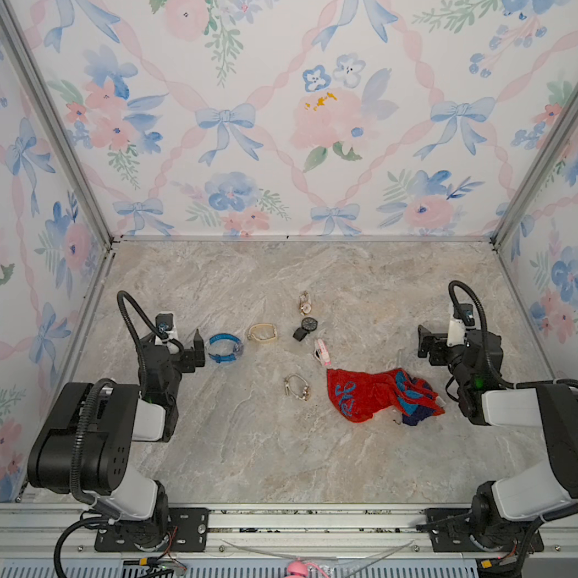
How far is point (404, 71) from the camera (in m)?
0.895
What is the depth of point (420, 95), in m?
0.940
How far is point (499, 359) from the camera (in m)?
0.719
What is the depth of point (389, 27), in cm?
83.9
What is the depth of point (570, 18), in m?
0.809
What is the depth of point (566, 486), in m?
0.479
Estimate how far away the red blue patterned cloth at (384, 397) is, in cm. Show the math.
Real span ~ 23.3 cm
Opposite edges: (329, 397), (440, 397)
Apparent span = 440 - 329 = 111 px
Focal length ~ 410 px
Distance = focal length * real span / apparent span = 410 * 23.3 / 111 = 86.1 cm
